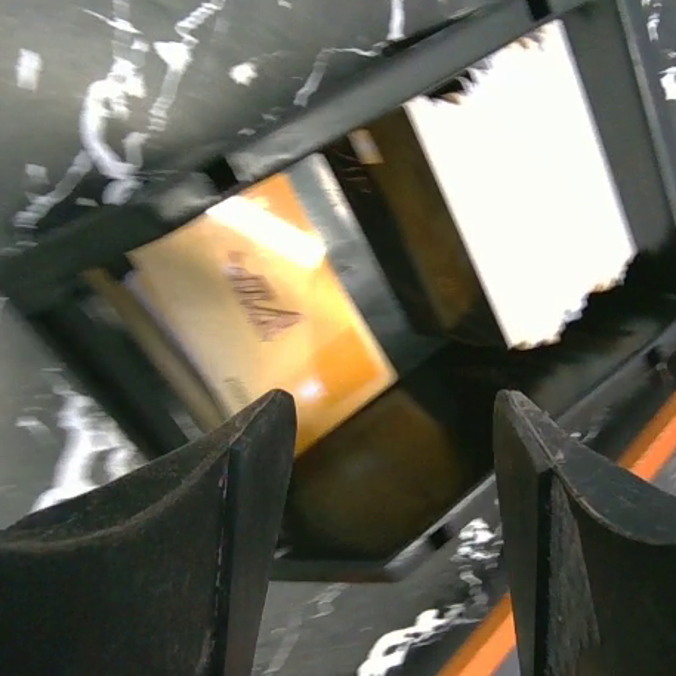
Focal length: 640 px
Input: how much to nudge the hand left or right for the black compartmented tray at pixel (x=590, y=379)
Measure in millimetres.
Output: right by 62 millimetres
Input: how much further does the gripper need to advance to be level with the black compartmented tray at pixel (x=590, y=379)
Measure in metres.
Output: 0.036 metres
